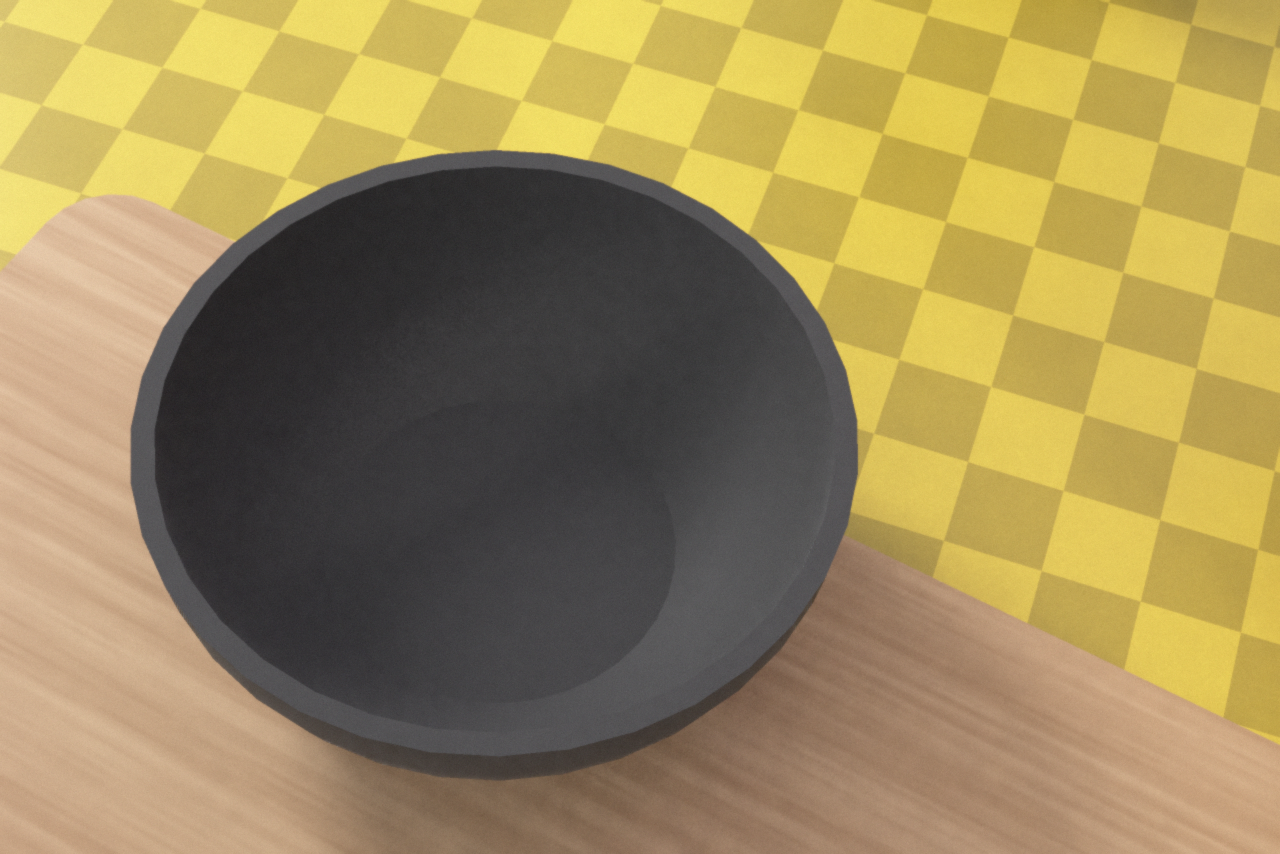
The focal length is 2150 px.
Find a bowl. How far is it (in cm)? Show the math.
Pixel: (494, 462)
Edge pixels: (167, 322), (814, 599)
Span in the image = sqrt((814 - 167)**2 + (599 - 322)**2) = 704 px
Physical span ~ 9.1 cm
Distance from the camera = focal length * physical span / span in the image = 2150 * 9.1 / 704 = 27.8 cm
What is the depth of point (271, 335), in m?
0.296
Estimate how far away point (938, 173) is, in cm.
34.4
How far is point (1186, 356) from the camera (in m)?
0.326
